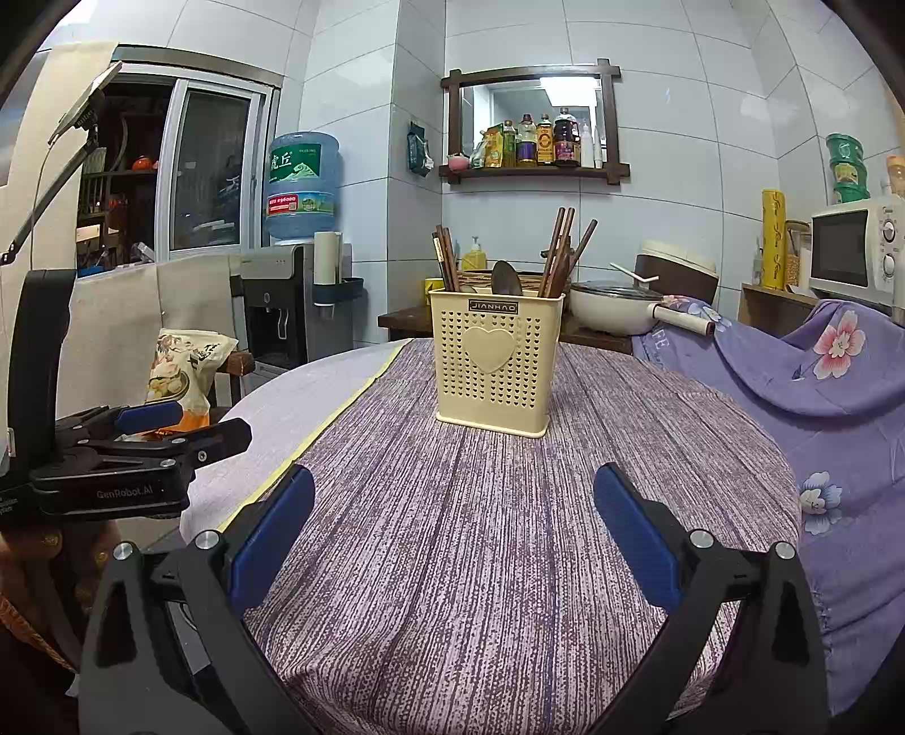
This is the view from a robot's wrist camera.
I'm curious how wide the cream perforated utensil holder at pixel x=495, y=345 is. I'd put it at 13 cm.
